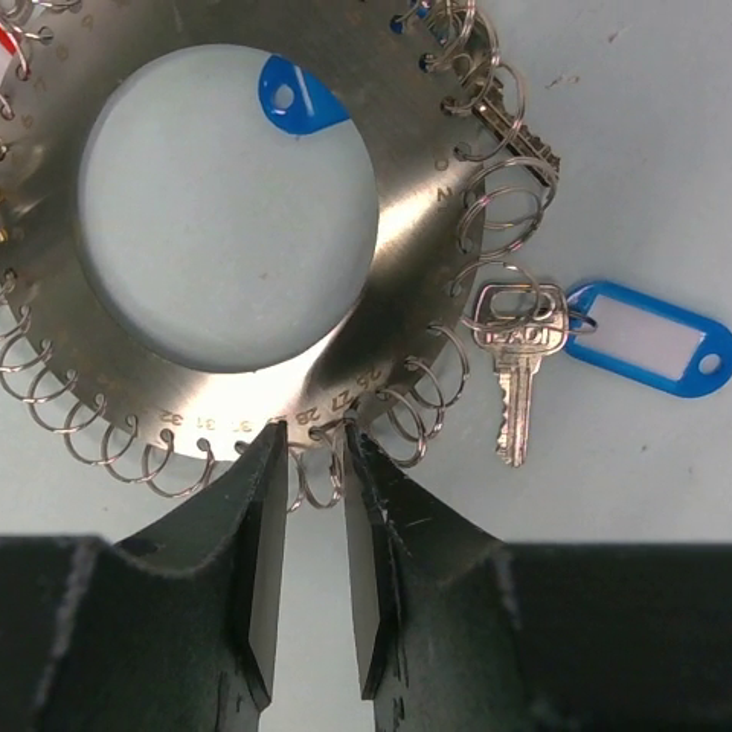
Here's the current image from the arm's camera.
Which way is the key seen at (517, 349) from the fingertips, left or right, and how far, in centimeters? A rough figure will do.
6 right
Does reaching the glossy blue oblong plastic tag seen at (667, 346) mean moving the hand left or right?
right
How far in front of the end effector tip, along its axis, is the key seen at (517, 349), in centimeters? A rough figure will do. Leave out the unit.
3
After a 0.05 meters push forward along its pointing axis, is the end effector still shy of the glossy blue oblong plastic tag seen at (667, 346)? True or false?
False.
